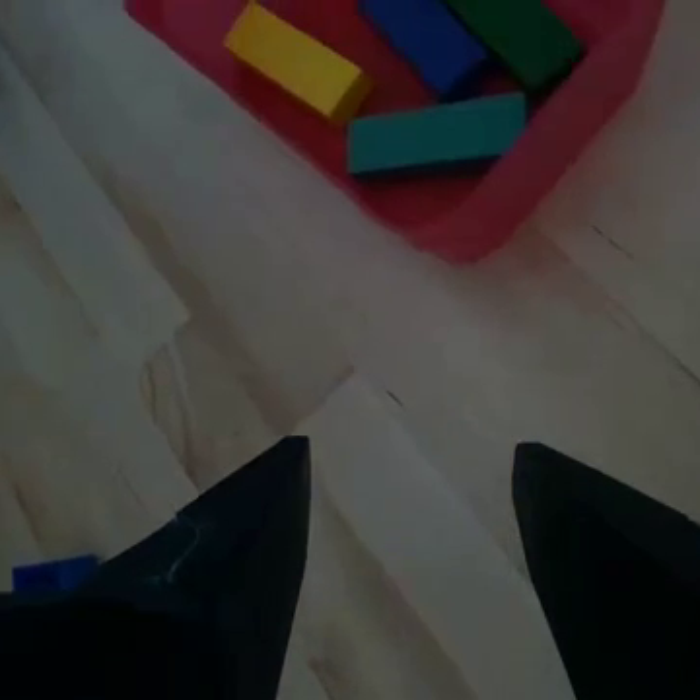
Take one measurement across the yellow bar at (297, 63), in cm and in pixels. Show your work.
Actual span ≈ 2.5 cm
Endpoints: (283, 85), (314, 39)
Span in pixels = √((314 - 283)² + (85 - 39)²) = 55 px
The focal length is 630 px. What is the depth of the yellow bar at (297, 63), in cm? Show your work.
Distance from the camera = focal length × actual span / span in pixels = 630 × 2.5 / 55 = 28.6 cm
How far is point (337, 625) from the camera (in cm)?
25.5
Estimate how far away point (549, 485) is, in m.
0.090
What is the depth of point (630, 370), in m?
0.227
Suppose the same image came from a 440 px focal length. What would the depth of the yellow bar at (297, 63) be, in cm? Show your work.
Distance from the camera = focal length × actual span / span in pixels = 440 × 2.5 / 55 = 20.0 cm
